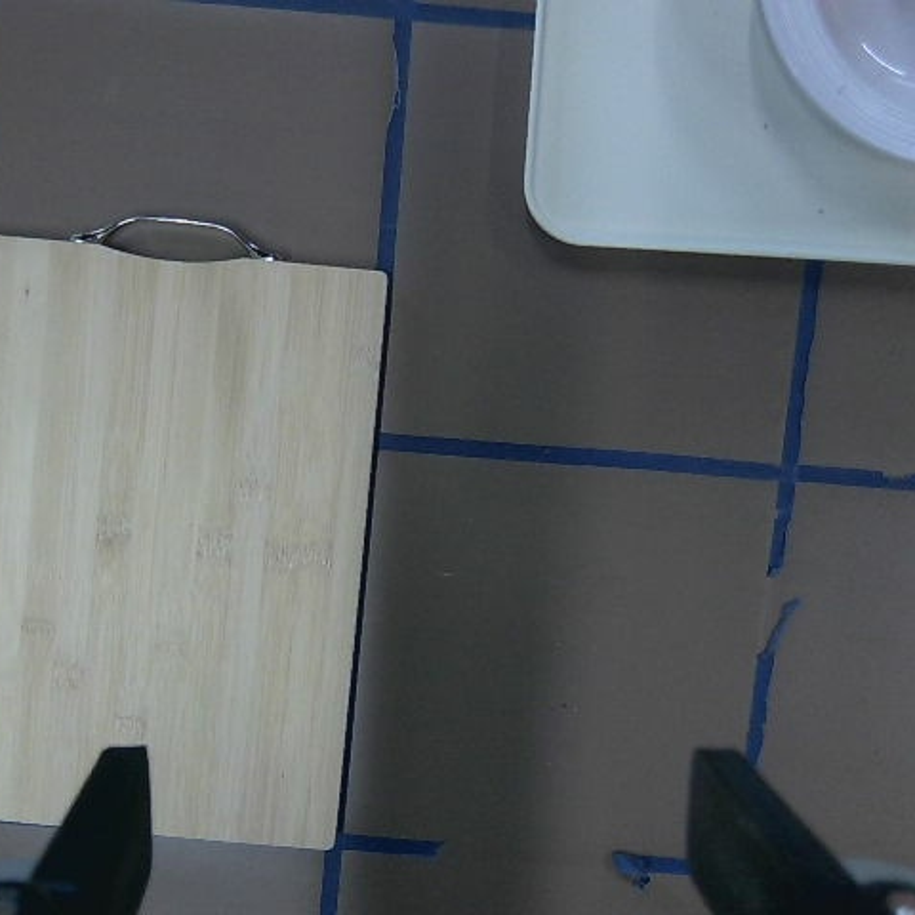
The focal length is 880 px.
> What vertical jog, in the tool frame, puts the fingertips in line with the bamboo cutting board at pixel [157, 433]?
up 1.3 inches
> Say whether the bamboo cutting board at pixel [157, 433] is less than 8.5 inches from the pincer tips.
no
